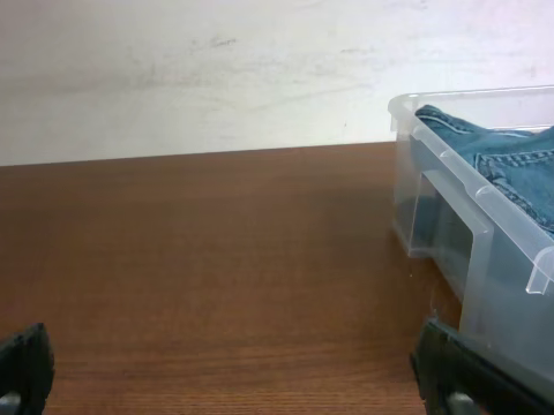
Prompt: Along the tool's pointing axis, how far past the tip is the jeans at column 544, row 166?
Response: 21 centimetres ahead.

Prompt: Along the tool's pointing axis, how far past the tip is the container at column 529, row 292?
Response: 7 centimetres ahead.

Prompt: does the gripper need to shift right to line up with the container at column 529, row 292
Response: Yes

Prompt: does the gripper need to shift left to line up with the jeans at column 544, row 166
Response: No

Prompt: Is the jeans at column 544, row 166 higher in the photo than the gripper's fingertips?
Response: Yes.

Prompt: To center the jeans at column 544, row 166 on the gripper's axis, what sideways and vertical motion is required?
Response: The sideways and vertical offset from the gripper's axis to the jeans at column 544, row 166 is 24 centimetres to the right and 3 centimetres down.

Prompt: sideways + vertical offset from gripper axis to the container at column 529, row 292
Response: Shift 14 centimetres to the right and 4 centimetres down.

